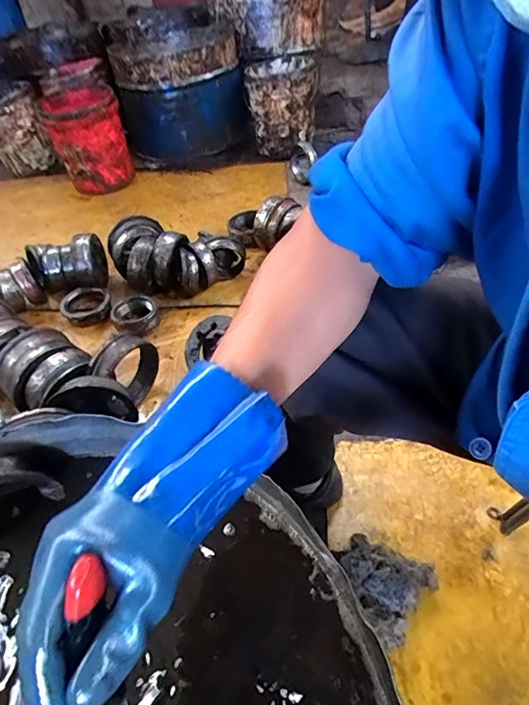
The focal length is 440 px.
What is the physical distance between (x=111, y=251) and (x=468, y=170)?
126.2 centimetres

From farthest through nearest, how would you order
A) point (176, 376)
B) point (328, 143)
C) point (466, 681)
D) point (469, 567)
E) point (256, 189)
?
point (328, 143), point (256, 189), point (176, 376), point (469, 567), point (466, 681)

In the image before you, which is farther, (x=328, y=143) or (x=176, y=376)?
(x=328, y=143)

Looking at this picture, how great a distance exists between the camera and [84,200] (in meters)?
2.14

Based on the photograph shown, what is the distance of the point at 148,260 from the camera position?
1.31m

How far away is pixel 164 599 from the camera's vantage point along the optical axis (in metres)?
0.26

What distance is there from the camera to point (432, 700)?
614mm

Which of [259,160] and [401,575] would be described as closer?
[401,575]

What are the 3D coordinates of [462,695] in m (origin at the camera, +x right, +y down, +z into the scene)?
(0.278, 0.480, 0.620)

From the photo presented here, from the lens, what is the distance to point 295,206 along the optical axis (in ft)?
4.42

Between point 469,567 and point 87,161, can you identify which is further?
point 87,161

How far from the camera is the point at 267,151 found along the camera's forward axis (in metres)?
2.12

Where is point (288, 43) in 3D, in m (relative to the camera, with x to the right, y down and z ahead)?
(0.108, -1.417, 2.029)

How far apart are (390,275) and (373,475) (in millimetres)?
591

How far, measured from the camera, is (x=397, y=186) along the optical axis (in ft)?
1.05

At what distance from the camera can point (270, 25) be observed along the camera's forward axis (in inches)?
79.46

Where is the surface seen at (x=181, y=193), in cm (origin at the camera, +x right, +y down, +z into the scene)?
(-37.8, -72.3, 201.2)

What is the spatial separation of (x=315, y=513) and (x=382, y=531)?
0.403ft

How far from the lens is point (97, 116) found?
2.04m

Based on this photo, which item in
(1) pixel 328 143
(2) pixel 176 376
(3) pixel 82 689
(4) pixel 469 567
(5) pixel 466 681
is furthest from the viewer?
(1) pixel 328 143

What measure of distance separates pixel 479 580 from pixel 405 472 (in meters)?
0.21

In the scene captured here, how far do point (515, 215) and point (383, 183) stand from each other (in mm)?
94

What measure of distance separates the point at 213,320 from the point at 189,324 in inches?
9.66
